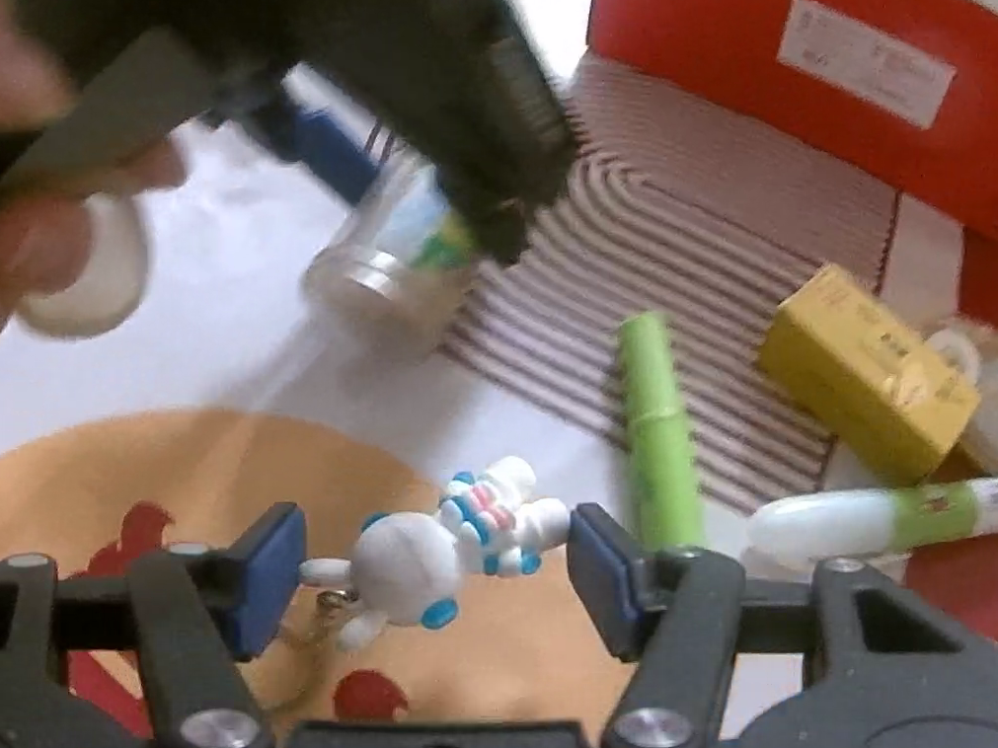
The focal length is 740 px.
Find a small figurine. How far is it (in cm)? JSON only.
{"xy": [403, 575], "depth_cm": 12.8}
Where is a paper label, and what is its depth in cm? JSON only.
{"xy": [825, 44], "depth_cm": 27.9}
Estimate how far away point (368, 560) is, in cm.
13.1
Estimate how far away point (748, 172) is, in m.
0.30
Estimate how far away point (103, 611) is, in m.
0.08
